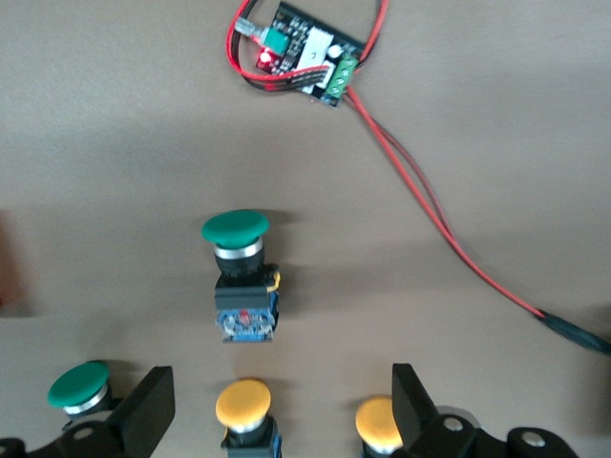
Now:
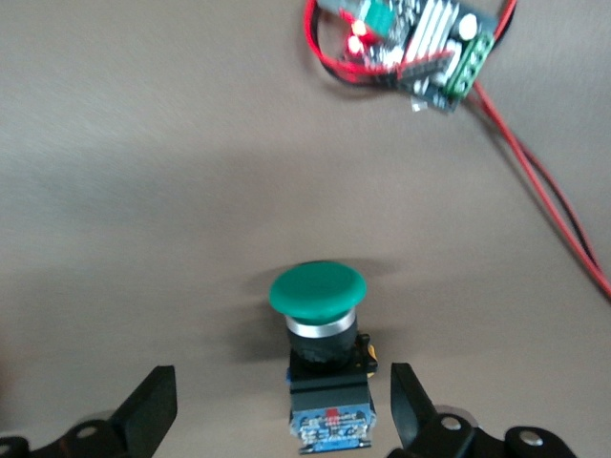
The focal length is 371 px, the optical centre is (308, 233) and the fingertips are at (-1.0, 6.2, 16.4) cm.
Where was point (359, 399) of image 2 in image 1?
[262, 305]
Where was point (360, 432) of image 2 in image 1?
[264, 330]
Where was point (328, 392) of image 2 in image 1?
[241, 298]
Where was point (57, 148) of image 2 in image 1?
[64, 119]
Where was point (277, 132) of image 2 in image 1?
[213, 116]
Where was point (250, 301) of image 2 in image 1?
[194, 236]
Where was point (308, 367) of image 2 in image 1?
[228, 281]
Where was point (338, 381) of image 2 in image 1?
[247, 291]
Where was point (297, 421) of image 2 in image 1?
[220, 317]
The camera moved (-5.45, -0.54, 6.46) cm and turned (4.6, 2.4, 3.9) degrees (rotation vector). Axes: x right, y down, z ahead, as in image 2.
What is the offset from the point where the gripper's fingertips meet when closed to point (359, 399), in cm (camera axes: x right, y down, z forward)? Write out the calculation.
Match in image 1: (262, 305)
Lens distortion: small
With the camera's turn undone = (262, 305) rotated by (-4.6, -2.4, -3.9) degrees = (251, 341)
Disparity in x = 251 − 359 = -108 px
Pixels from centre = 251 − 308 = -57 px
Depth = (focal length × move right − pixels from centre × move ahead) / disparity = (371 × (-5.45) − (-57) × 6.46) / (-108) = (-2021.95 − (-368.22)) / (-108) = -1653.73 / (-108) = 15.3 cm
Right of the camera = (x − centre x) × depth / focal length = (359 − 308) × 15.3 / 371 = 2.1 cm
Down from the camera = (y − centre y) × depth / focal length = (399 − 233) × 15.3 / 371 = 6.8 cm
From the fingertips = (right, down, depth) − fingertips = (2.1, 6.8, 15.3) − (-1.0, 6.2, 16.4) = (3.1, 0.6, -1.1) cm
Between the fingers? maybe
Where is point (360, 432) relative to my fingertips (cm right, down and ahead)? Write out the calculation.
Match in image 1: (264, 330)
Lens distortion: small
With the camera's turn undone = (264, 330) rotated by (-4.6, -2.4, -3.9) degrees = (255, 367)
Disparity in x = 255 − 360 = -105 px
Pixels from centre = 255 − 308 = -53 px
Depth = (focal length × move right − pixels from centre × move ahead) / disparity = (371 × (-5.45) − (-53) × 6.46) / (-105) = (-2021.95 − (-342.38)) / (-105) = -1679.57 / (-105) = 16.0 cm
Right of the camera = (x − centre x) × depth / focal length = (360 − 308) × 16.0 / 371 = 2.2 cm
Down from the camera = (y − centre y) × depth / focal length = (432 − 233) × 16.0 / 371 = 8.6 cm
From the fingertips = (right, down, depth) − fingertips = (2.2, 8.6, 16.0) − (-1.0, 6.2, 16.4) = (3.2, 2.4, -0.4) cm
Between the fingers? no
